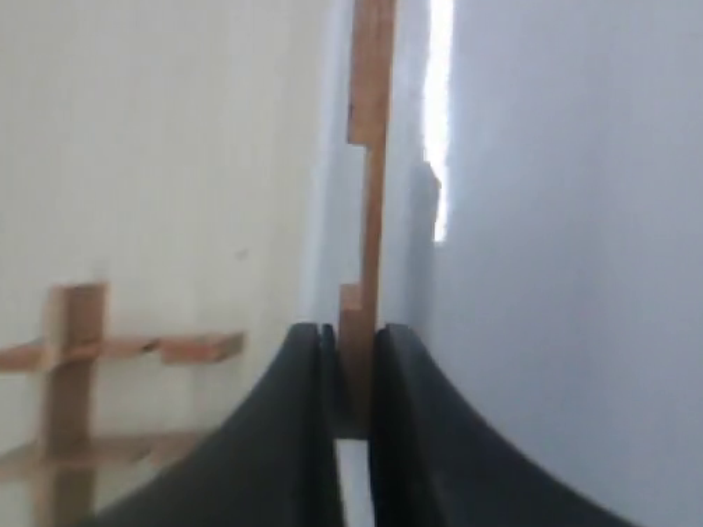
As far as I can tell, the white tray at pixel (x=615, y=200) is 21 cm from the camera.
Between the surface at (x=443, y=468) and the surface at (x=69, y=394), the object deeper in the scene is the surface at (x=69, y=394).
In this image, the depth of the wooden lattice puzzle at pixel (x=88, y=400) is roughly 24 cm.
The surface at (x=197, y=195) is at a depth of 23 cm.
The distance between the lens and the surface at (x=686, y=299) is 21 cm.
From the lens, the surface at (x=296, y=280) is about 23 cm away.
